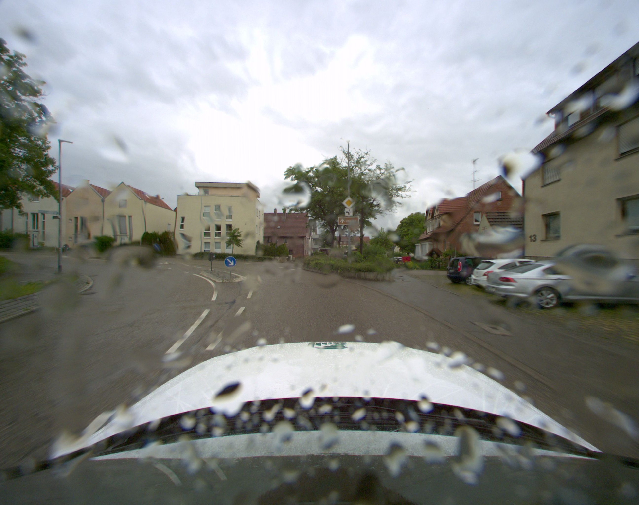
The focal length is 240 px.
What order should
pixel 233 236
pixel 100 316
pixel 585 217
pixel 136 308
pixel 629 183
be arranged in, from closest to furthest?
pixel 100 316 → pixel 136 308 → pixel 629 183 → pixel 585 217 → pixel 233 236

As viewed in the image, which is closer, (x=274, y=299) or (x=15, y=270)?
(x=274, y=299)

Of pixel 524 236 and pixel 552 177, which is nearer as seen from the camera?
pixel 552 177

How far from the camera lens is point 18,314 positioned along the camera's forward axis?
621 centimetres

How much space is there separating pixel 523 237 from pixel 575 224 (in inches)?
133

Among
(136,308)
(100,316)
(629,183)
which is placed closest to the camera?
(100,316)

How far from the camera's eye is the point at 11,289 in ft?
25.4

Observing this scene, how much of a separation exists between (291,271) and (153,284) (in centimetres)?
830

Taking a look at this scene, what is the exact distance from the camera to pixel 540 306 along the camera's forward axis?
23.8 feet

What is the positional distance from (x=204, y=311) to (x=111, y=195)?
42442mm

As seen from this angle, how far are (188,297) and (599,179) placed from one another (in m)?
16.5

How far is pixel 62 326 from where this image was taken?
5.22m

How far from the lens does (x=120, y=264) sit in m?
22.3

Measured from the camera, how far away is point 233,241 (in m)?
32.6

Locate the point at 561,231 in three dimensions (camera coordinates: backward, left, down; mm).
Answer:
(-11583, -11490, -913)

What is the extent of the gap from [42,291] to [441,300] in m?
13.5

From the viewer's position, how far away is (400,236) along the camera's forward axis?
53.2 meters

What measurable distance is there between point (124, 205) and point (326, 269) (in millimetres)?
37613

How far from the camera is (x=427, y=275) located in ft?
64.5

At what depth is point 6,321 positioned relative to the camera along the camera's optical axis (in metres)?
5.63

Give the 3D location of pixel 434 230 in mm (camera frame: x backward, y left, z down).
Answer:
(-33584, -15509, -2910)

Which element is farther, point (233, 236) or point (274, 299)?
point (233, 236)

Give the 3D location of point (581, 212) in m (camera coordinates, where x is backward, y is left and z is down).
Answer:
(-10.55, -11.36, -1.68)
